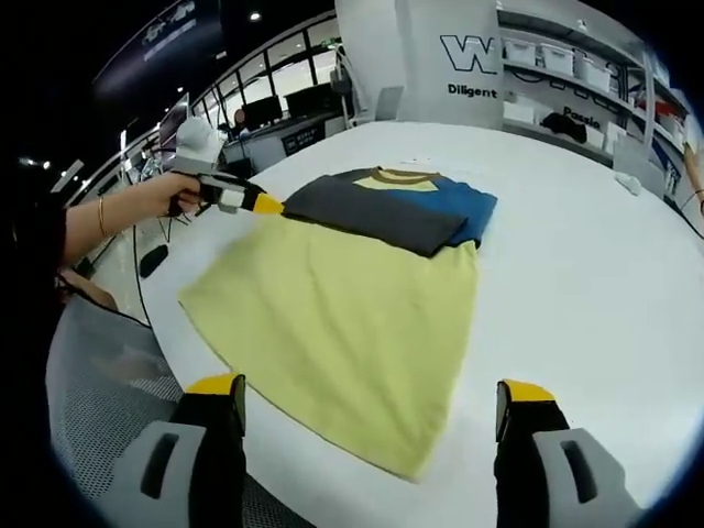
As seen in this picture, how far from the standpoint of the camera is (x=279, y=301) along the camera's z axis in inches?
9.34

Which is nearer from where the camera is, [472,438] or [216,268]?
[472,438]

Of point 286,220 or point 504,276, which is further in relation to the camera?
point 286,220

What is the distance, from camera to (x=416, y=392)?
154 mm

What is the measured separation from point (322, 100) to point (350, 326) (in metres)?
3.552

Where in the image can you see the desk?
(593, 275)

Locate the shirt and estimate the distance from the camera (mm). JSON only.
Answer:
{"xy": [341, 319], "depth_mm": 210}

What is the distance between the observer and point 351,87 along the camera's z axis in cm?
187.7

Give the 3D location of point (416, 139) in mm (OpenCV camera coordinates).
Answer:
(165, -440, 640)

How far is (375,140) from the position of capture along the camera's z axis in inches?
26.82

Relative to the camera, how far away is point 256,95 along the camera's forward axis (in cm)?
312.3

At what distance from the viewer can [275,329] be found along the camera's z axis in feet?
0.699

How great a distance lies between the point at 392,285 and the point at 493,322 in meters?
0.105

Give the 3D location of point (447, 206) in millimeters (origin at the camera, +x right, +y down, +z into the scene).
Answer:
(120, -101, 312)

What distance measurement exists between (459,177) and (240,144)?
8.334ft

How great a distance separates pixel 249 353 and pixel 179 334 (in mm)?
134

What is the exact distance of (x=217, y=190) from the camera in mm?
256

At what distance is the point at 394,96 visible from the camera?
1.654 metres

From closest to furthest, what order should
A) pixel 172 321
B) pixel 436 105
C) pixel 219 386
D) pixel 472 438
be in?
pixel 219 386
pixel 472 438
pixel 172 321
pixel 436 105
